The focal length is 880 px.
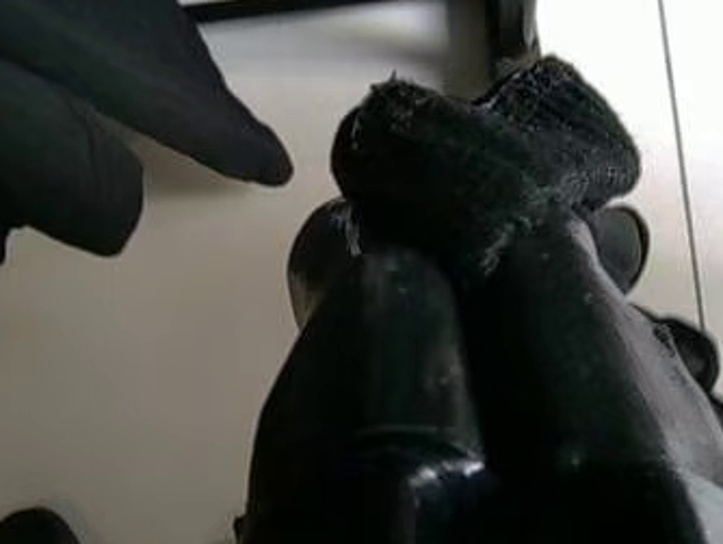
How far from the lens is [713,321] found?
0.571 metres

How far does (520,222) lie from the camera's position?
0.240ft

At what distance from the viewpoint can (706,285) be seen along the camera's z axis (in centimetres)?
57.6

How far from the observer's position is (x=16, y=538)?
58.6 cm

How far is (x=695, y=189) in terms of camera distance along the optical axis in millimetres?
583

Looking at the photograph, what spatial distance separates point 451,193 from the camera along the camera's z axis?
0.073 meters

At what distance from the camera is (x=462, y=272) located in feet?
0.234

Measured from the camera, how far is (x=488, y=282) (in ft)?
0.233
